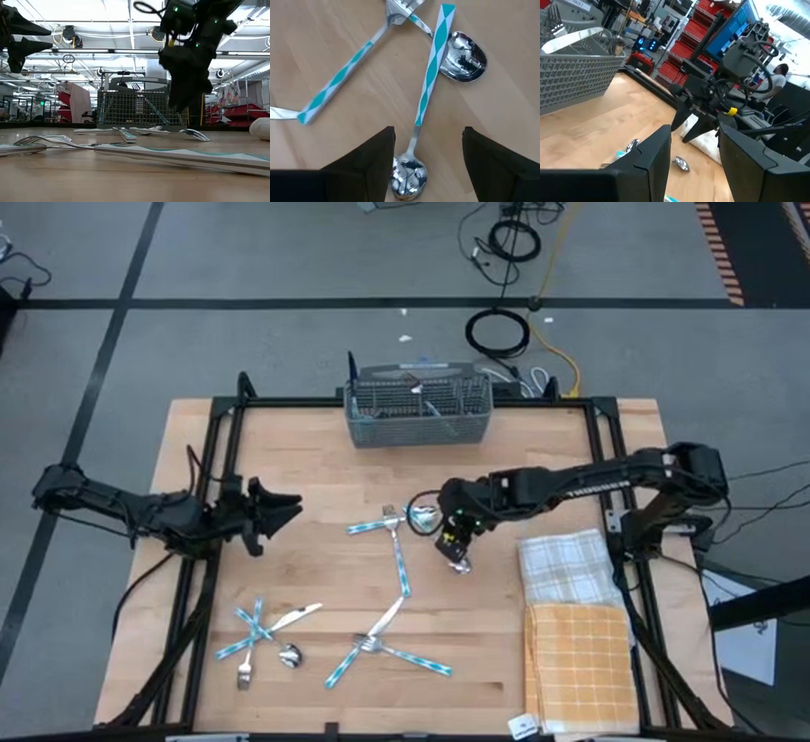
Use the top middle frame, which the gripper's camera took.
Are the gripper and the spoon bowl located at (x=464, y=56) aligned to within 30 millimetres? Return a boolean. false
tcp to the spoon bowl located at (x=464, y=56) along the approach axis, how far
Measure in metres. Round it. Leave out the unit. 0.08
